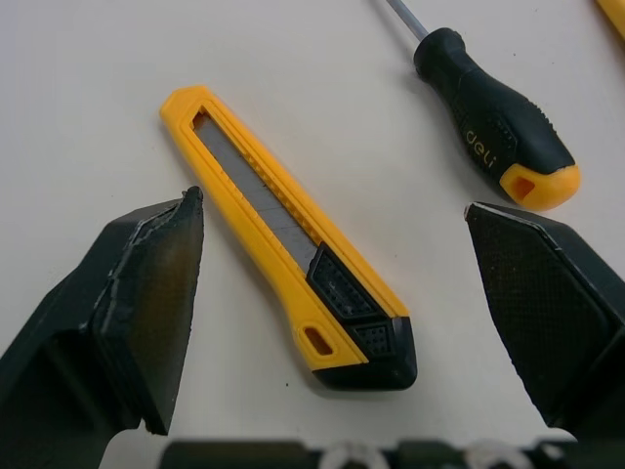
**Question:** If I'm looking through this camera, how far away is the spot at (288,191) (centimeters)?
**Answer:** 14.9 centimeters

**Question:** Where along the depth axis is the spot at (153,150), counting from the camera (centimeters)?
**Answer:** 18.1 centimeters

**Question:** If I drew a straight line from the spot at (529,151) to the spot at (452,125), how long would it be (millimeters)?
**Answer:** 43 millimeters

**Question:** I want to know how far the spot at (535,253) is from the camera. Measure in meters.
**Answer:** 0.070 meters

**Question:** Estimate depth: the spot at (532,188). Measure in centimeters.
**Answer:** 13.8 centimeters

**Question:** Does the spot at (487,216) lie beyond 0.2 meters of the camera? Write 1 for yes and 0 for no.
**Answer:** 0

